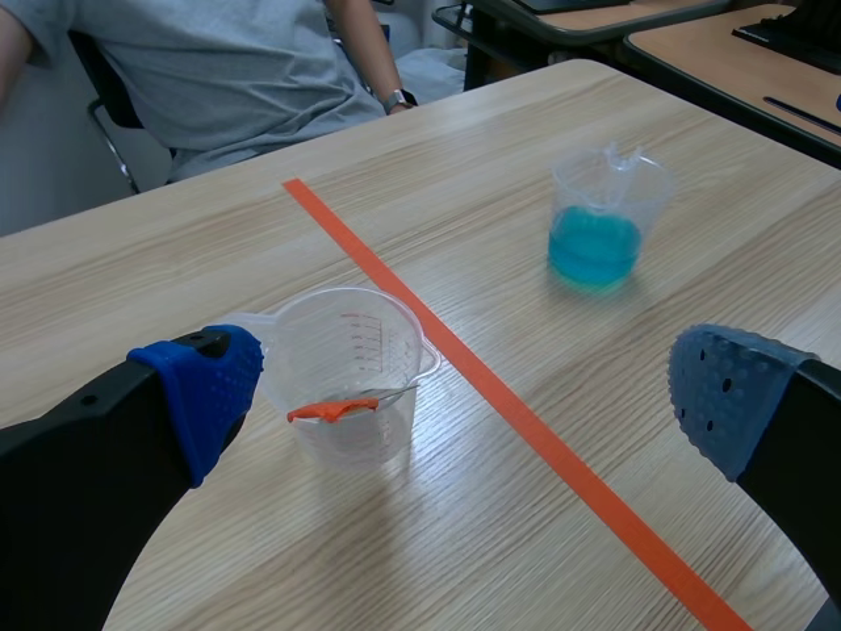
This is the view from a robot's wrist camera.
Of the blue liquid at (594, 249) and the strip at (659, 558), the camera is closer to the strip.
Width-wise, the blue liquid at (594, 249) comes in at 2.9 inches.
